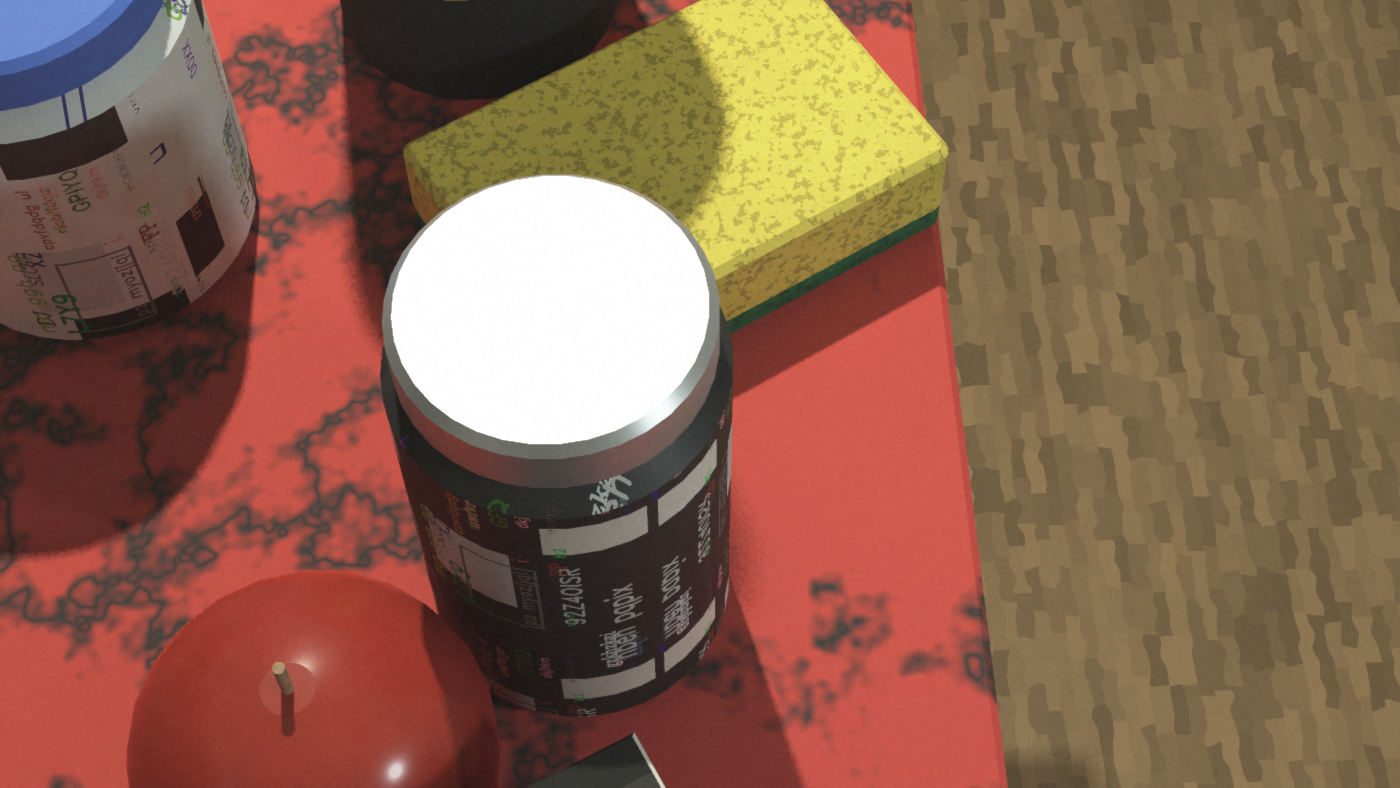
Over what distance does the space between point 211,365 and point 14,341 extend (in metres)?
0.050

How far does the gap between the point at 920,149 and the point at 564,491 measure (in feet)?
0.566

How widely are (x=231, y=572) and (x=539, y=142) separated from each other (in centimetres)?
12.7

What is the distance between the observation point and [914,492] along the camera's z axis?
0.512m

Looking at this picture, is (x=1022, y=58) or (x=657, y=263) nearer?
(x=657, y=263)

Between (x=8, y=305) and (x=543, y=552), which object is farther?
(x=8, y=305)

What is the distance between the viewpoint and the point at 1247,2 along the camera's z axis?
164.7 cm

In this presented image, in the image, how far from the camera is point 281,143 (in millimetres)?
564

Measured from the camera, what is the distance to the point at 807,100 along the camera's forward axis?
0.532 m

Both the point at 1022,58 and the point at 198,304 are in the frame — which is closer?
the point at 198,304

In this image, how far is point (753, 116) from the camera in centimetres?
52.9

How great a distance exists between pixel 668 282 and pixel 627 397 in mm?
25

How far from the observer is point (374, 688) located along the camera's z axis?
415 mm

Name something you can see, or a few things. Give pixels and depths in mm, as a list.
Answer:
- sponge (720, 144): 525 mm

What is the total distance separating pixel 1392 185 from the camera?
1.560m

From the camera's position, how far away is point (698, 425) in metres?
0.400

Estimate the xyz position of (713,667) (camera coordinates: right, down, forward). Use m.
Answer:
(0.003, 0.062, 0.489)

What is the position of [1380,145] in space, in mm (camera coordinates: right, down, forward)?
(501, -183, 1579)
